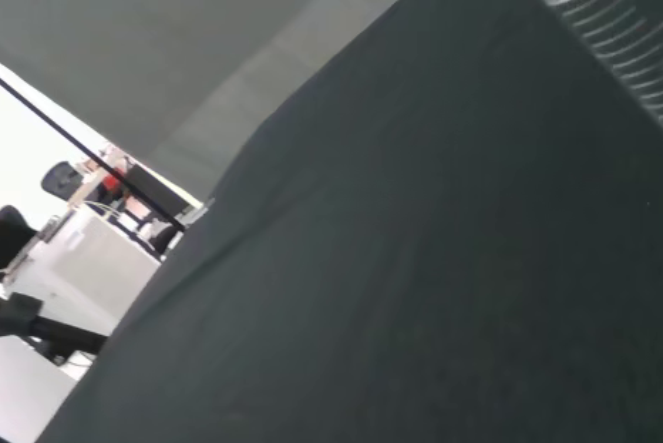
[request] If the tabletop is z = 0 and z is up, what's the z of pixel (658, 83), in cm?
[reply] 4.7
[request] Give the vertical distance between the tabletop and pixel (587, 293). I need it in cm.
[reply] 0.0
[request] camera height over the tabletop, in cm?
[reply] 11.3
